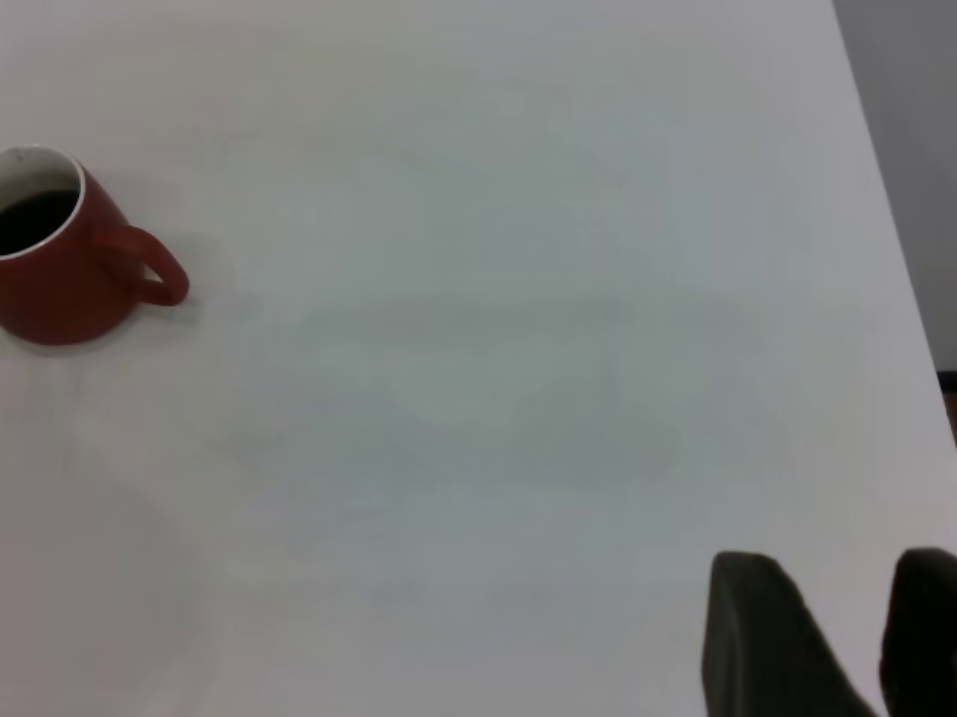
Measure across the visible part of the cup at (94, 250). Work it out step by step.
Actual size: about 9.2 cm
Edges: (94, 179), (94, 338)
Apparent size = 338 - 179 = 159 px
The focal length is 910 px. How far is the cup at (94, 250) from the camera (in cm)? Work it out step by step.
Distance from the camera = focal length * actual size / apparent size = 910 * 9.2 / 159 = 52.7 cm
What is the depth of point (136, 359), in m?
0.531
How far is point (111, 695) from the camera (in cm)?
44.2
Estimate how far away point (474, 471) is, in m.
0.499
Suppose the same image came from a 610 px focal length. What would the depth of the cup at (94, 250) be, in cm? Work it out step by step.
Distance from the camera = focal length * actual size / apparent size = 610 * 9.2 / 159 = 35.3 cm
